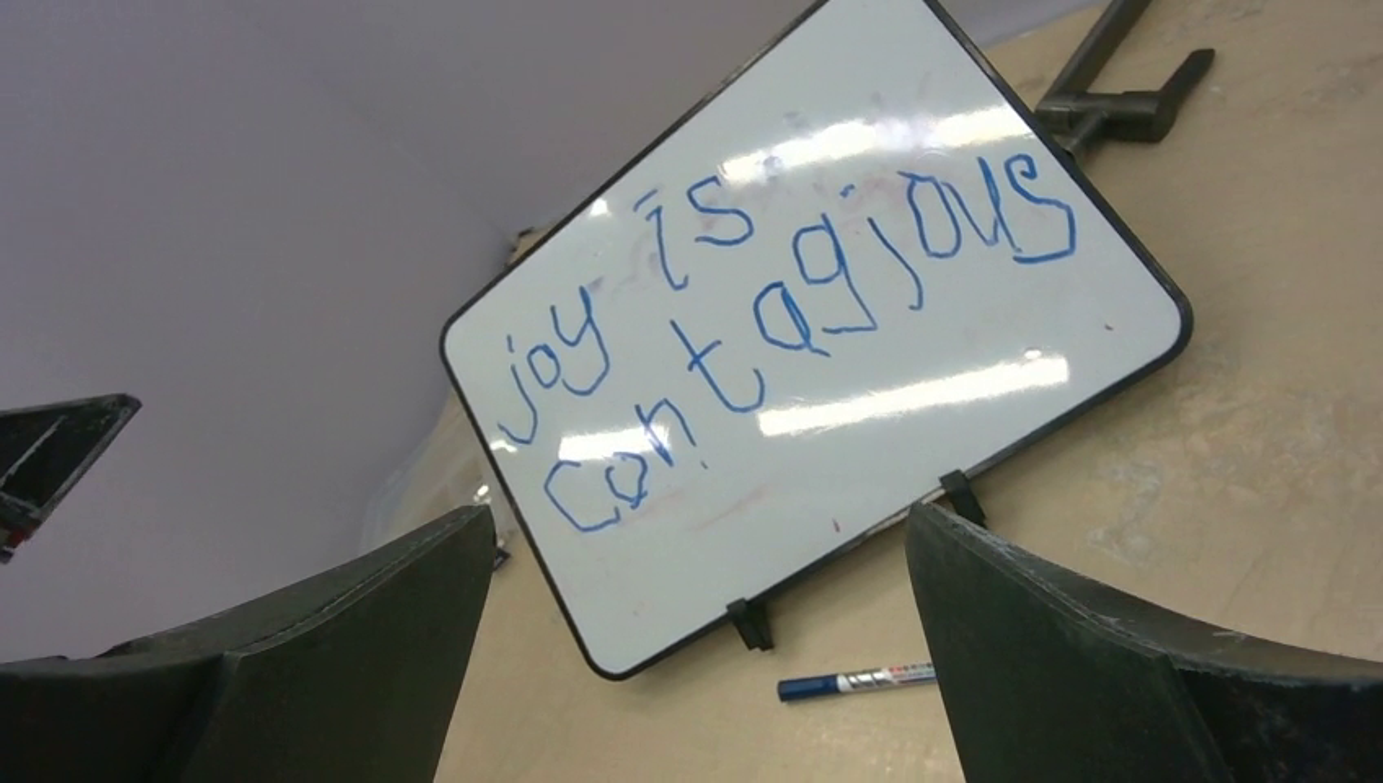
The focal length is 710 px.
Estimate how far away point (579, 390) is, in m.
0.496
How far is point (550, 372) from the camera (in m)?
0.505
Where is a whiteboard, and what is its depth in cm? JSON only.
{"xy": [847, 289], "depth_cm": 42.7}
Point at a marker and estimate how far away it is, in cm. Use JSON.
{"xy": [901, 676], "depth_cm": 38.8}
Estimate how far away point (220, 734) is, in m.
0.063
